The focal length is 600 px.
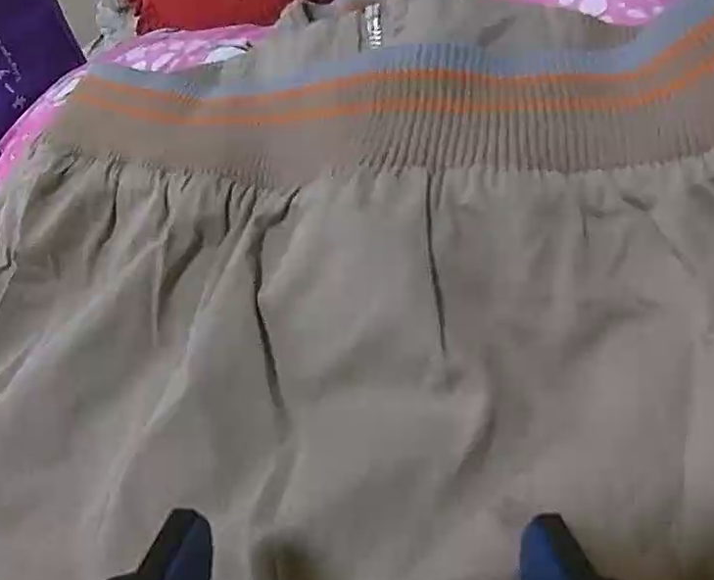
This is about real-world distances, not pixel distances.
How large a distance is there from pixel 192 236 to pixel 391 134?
85 mm

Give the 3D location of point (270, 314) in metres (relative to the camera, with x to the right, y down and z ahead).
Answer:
(-0.027, 0.007, 0.188)

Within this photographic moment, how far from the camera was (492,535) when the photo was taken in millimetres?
126

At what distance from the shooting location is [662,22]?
167 mm

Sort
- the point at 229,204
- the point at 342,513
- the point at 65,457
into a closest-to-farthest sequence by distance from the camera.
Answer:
the point at 342,513, the point at 65,457, the point at 229,204

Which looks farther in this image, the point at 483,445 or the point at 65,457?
the point at 65,457

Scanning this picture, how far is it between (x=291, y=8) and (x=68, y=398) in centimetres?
21.2

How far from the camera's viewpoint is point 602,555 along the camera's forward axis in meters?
0.115

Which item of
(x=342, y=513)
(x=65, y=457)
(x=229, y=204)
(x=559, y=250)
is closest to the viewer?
(x=342, y=513)

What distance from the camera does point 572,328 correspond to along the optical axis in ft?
0.505

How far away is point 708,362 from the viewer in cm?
13.2

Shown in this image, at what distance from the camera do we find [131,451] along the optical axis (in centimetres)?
17.9

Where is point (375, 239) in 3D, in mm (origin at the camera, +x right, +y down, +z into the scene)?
(6, -16, 185)

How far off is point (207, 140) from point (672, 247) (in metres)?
0.184

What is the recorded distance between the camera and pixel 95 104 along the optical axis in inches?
10.66

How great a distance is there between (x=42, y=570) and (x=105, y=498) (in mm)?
40

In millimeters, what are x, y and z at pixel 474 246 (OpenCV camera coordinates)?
(34, -13, 174)

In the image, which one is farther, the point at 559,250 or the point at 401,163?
the point at 401,163

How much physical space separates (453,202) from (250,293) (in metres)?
0.072

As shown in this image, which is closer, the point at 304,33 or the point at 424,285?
the point at 424,285

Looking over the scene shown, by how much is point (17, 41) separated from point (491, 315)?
0.709m

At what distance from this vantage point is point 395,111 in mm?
201

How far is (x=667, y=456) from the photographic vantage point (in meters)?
0.125
